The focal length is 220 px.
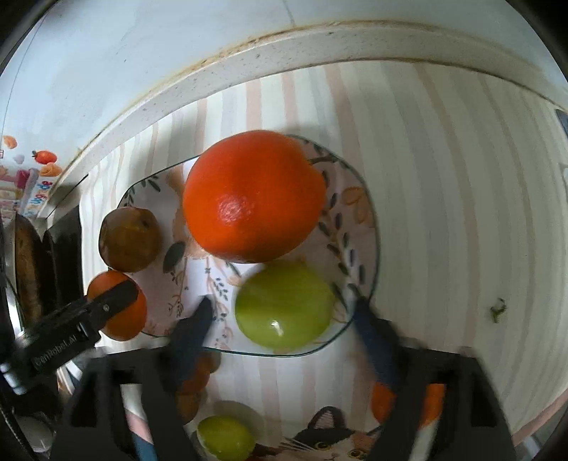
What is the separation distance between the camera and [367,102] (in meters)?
0.151

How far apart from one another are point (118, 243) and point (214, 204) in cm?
11.1

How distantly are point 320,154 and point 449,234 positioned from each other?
11.5 centimetres

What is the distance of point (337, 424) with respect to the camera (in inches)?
5.82

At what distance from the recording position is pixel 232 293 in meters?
0.174

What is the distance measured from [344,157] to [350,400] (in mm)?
204

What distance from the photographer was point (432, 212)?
13.6 cm

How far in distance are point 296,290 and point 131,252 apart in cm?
14.2

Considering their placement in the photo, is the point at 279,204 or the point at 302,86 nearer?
the point at 279,204

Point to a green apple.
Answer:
(284, 308)

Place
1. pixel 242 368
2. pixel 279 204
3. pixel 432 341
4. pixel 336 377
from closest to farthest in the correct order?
pixel 279 204
pixel 432 341
pixel 336 377
pixel 242 368

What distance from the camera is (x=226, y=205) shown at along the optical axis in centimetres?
9.9

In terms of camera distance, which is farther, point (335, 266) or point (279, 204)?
point (335, 266)

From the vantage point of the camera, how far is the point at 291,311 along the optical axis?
0.105 m

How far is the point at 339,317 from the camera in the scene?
0.132 metres

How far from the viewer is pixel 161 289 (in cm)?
19.9

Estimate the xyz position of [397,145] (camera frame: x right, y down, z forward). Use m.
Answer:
(0.092, -0.076, 0.145)

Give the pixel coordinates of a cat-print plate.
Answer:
[329,436]

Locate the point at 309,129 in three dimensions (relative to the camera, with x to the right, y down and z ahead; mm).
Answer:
(24, -93, 166)
